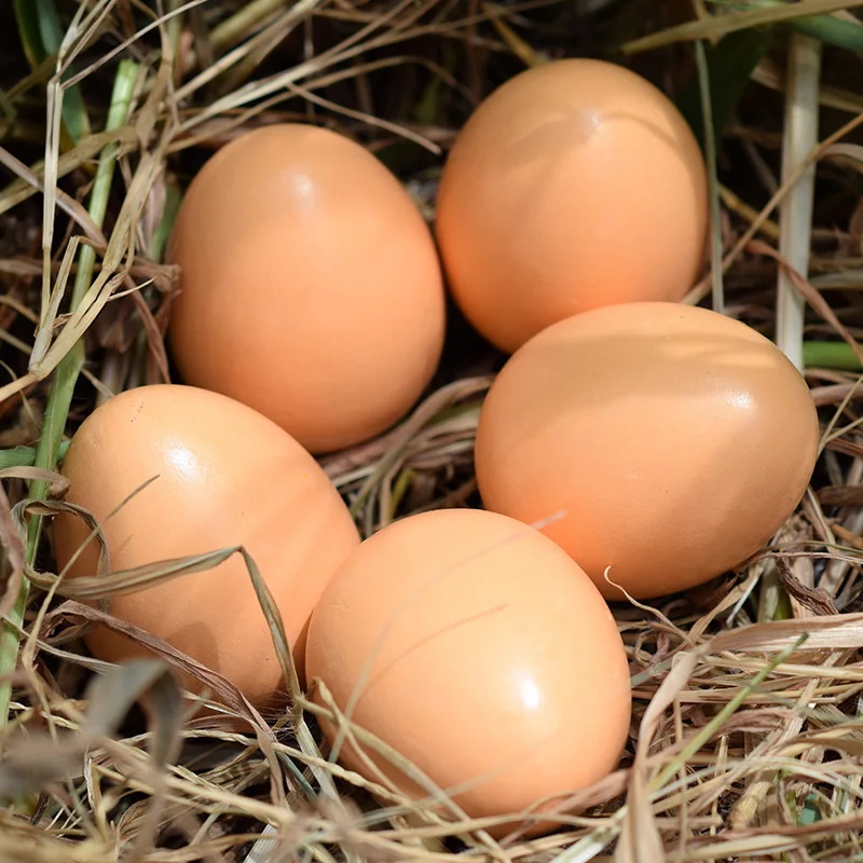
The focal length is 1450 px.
The plant stem located at x=798, y=192 lies at roughly 26.3 centimeters from the camera.
Between the brown egg located at x=647, y=442 and the green leaf located at x=724, y=79, the one more in the foreground is the brown egg.
Seen from the camera, the spot at x=563, y=122 lies further off than the spot at x=594, y=685 by about 3.8 centimeters.
The vector from the green leaf located at x=724, y=79 to the plant stem located at x=798, y=192 has a length of 2.5 centimeters.
Comparing how far the spot at x=548, y=113 and the spot at x=654, y=67 are from the camera, the nearer is the spot at x=548, y=113.
